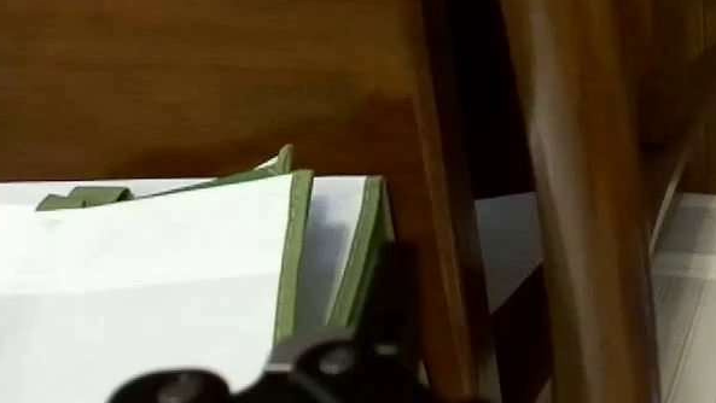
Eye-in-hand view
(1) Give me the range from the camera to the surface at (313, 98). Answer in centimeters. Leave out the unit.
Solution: 38.9
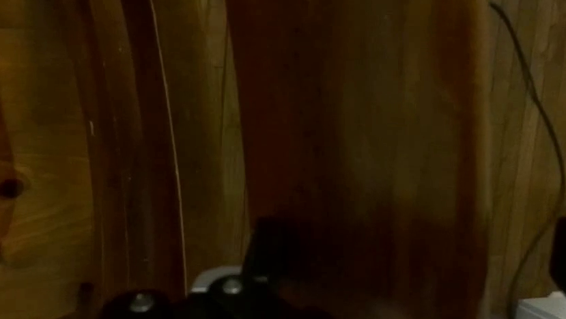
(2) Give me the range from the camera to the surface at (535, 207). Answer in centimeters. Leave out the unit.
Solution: 174.6
